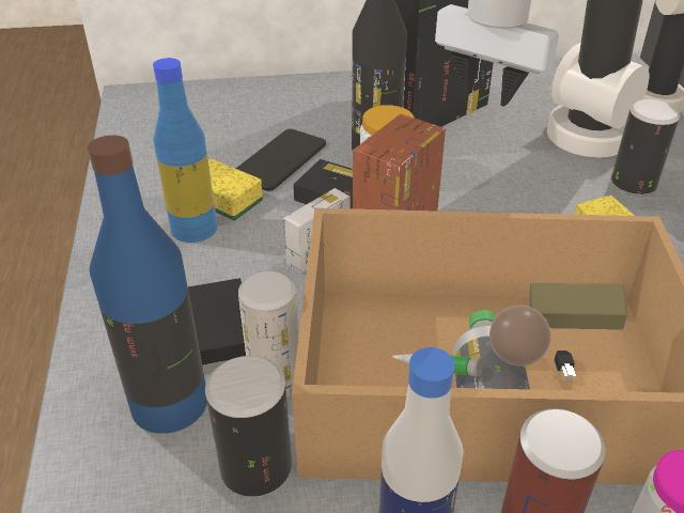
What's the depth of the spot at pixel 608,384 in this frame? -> About 0.763 metres
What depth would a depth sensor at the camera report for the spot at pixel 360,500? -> About 0.666 metres
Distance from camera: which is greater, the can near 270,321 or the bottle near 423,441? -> The can
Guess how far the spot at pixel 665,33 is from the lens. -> About 1.144 metres
